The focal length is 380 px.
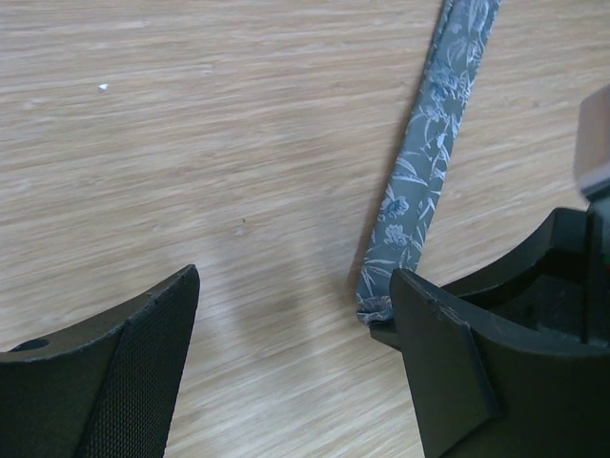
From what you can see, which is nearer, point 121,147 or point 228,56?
point 121,147

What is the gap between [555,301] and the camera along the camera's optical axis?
119mm

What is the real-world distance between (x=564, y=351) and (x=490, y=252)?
24.9 centimetres

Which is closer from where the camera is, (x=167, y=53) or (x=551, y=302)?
(x=551, y=302)

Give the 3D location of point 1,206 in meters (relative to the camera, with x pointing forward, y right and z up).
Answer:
(0.192, -0.158, 0.013)

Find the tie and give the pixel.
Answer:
(424, 163)

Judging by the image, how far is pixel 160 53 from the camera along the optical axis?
0.235 metres

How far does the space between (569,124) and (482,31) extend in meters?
0.125

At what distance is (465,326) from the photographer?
3.40 inches

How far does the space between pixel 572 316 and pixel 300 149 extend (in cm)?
18.3

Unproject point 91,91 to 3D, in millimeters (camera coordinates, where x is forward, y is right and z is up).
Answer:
(217, -125, 82)

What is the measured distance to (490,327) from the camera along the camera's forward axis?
8.6 cm

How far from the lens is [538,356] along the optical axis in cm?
6.0

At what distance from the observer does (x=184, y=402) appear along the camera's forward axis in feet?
0.664

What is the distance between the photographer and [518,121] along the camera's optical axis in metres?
0.330

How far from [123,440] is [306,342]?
154 mm

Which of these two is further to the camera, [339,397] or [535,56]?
[535,56]

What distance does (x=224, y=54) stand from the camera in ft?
0.818
